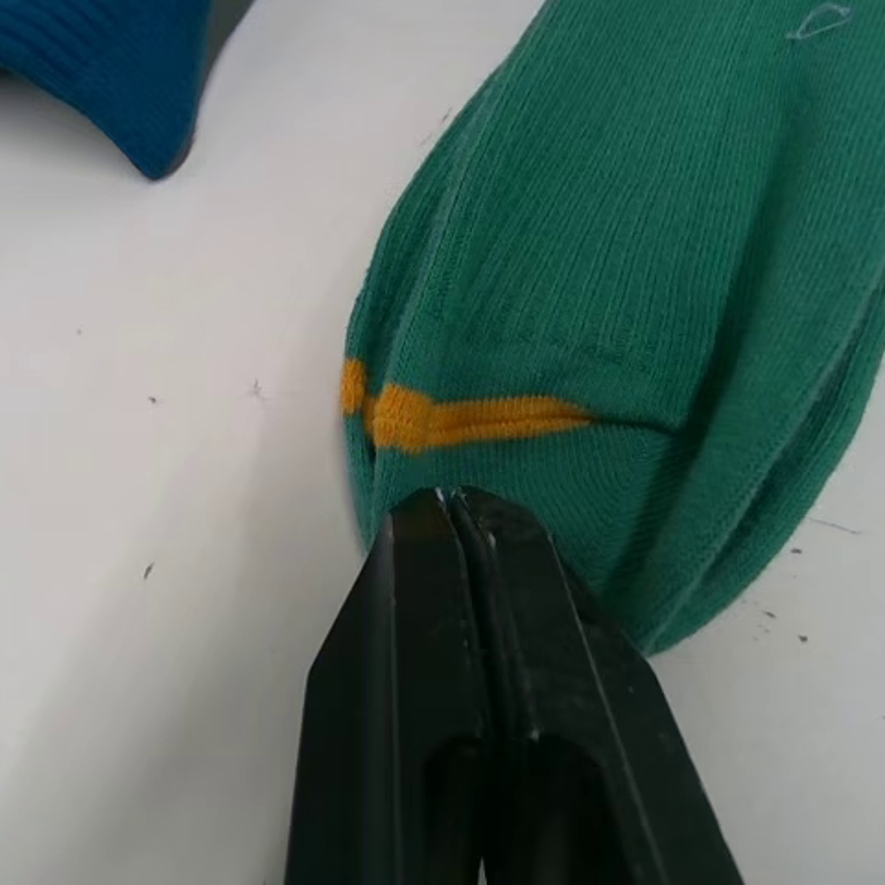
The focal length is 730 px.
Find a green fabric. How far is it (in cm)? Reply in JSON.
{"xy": [660, 229], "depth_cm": 11.1}
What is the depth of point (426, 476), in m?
0.10
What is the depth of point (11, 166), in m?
0.15
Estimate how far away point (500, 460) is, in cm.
10.1
